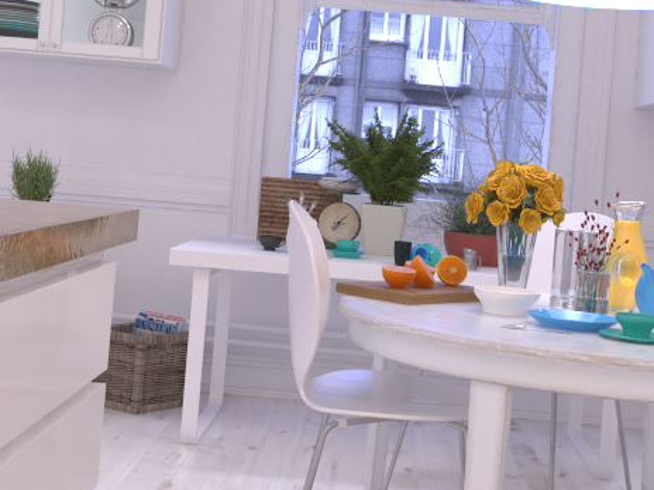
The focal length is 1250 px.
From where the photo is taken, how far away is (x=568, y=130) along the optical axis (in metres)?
4.90

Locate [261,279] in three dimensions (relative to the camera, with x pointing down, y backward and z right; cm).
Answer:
(13, -495, -26)

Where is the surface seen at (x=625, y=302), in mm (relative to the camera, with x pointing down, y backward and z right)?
(133, -2946, 702)

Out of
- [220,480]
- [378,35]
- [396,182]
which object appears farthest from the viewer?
[378,35]

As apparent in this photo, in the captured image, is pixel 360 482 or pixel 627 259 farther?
pixel 360 482

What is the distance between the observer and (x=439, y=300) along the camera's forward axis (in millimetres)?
2861

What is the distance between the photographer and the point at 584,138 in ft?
15.9

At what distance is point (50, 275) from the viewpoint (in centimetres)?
144

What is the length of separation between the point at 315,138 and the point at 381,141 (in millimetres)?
4027

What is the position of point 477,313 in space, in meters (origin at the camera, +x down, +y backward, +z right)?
(0.15, -2.73, 0.33)

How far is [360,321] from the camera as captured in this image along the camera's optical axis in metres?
2.57

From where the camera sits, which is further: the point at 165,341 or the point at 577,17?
the point at 577,17

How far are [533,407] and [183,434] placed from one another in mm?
1538

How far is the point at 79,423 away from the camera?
1.58m

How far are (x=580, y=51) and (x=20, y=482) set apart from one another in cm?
391

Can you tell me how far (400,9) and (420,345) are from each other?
2807 mm

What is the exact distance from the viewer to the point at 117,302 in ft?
16.3

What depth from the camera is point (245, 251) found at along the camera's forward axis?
13.3 ft

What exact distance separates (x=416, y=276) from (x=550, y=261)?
865mm

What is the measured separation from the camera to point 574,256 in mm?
3013

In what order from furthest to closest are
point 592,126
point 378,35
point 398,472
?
point 378,35 > point 592,126 > point 398,472

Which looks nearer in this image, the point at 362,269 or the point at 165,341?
the point at 362,269

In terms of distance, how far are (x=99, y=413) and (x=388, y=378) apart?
1310 millimetres
